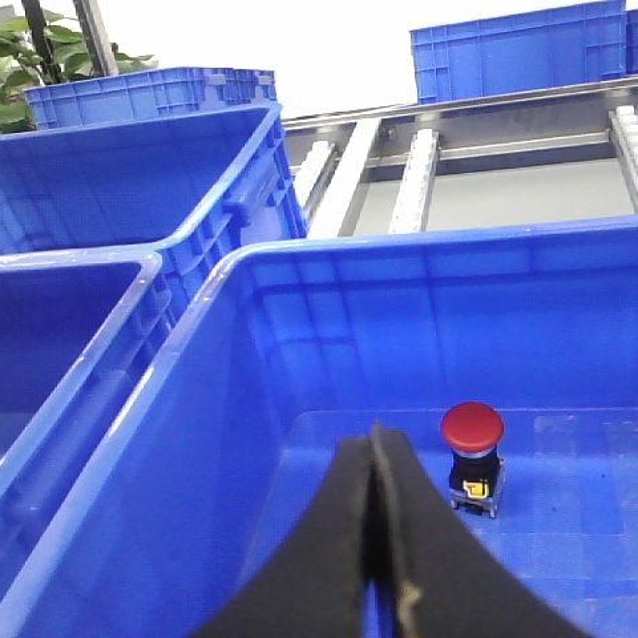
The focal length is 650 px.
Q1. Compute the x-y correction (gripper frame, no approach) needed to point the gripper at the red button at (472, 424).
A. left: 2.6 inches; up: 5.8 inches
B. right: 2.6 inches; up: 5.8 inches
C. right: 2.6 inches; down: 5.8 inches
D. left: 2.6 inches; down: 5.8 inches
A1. C

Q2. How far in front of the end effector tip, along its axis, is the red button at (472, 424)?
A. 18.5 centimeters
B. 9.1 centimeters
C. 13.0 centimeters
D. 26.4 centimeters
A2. D

